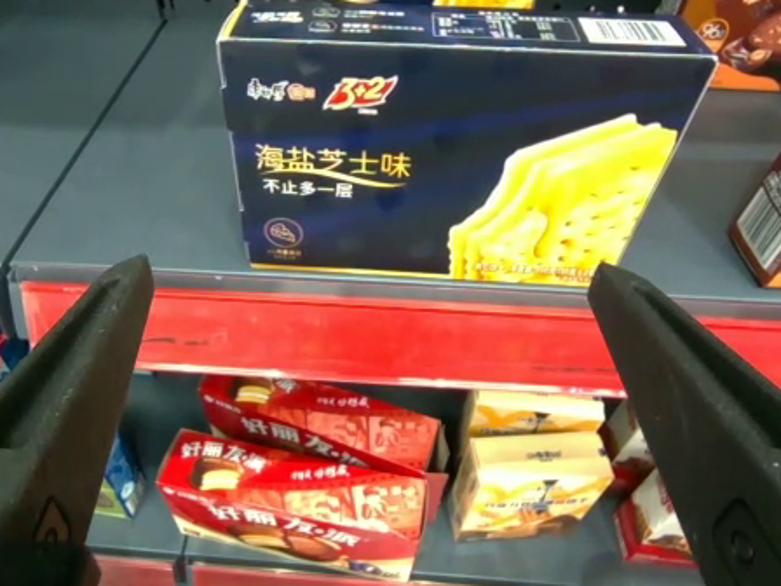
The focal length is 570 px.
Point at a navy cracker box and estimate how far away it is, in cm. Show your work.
Pixel: (455, 135)
Opposite edges: (232, 135), (671, 152)
Size in pixels = √((671 − 232)² + (152 − 135)²) = 439 px
True size ≈ 15.1 cm
Distance from the camera = focal length × true size ÷ size in pixels = 570 × 15.1 ÷ 439 = 19.6 cm
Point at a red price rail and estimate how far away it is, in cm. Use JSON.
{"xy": [328, 327], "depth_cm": 24.6}
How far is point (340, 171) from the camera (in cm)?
20.9
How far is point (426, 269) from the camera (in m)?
0.239
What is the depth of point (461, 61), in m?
0.177
